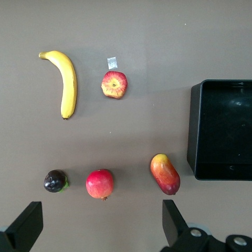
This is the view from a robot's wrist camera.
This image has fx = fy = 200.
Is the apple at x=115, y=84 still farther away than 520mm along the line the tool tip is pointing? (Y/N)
N.
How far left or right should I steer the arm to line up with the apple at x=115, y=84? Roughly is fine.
For the apple at x=115, y=84: 6mm right.
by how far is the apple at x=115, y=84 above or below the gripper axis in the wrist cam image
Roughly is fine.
Nudge it 140mm up.
